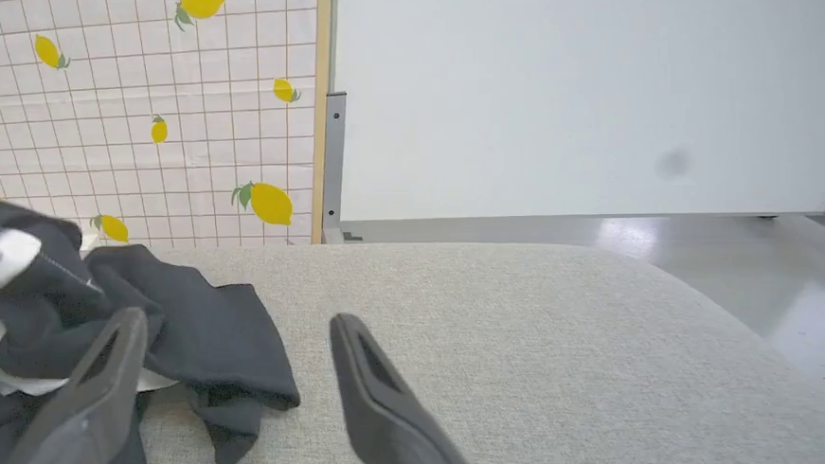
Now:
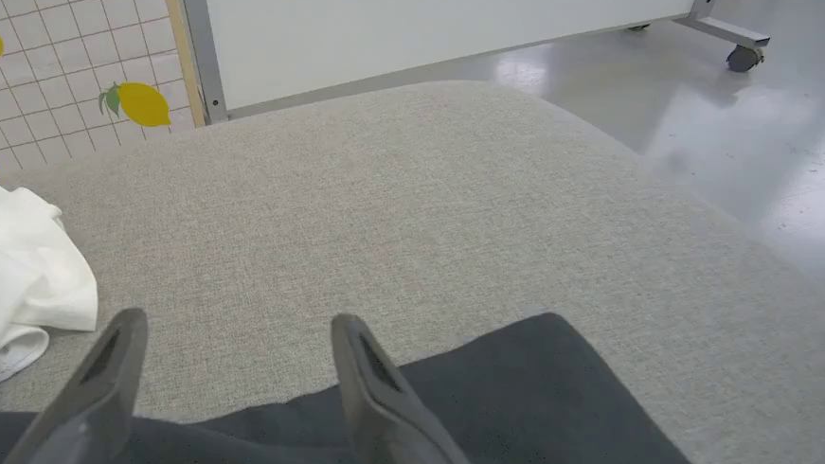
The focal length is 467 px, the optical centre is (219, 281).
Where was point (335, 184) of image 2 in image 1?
[493, 329]
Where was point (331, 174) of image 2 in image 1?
[488, 319]
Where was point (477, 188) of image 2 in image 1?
[636, 364]
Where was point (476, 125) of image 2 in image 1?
[630, 301]
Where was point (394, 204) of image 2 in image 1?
[553, 361]
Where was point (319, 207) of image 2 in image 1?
[479, 348]
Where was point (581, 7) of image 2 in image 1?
[713, 190]
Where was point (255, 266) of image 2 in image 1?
[420, 390]
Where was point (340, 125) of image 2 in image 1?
[492, 273]
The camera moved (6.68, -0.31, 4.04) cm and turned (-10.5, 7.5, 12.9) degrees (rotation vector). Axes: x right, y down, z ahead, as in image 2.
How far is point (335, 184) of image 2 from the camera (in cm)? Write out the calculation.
In image 1: (493, 329)
Lens distortion: small
Without the rotation = (493, 329) rotated by (10.5, -7.5, -12.9) degrees = (413, 191)
Shift in x = 413 - 335 = 78 px
Pixels from centre = 413 - 219 = 194 px
Depth = (focal length * move right - pixels from centre * move ahead) / shift = (467 * 6.68 - 194 * 4.04) / 78 = (3119.56 - 783.76) / 78 = 2335.8 / 78 = 29.9 cm
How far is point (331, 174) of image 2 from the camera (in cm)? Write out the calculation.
In image 1: (488, 319)
Lens distortion: small
Without the rotation = (488, 319) rotated by (10.5, -7.5, -12.9) degrees = (407, 183)
Shift in x = 407 - 331 = 76 px
Pixels from centre = 407 - 219 = 188 px
Depth = (focal length * move right - pixels from centre * move ahead) / shift = (467 * 6.68 - 188 * 4.04) / 76 = (3119.56 - 759.52) / 76 = 2360.04 / 76 = 31.1 cm
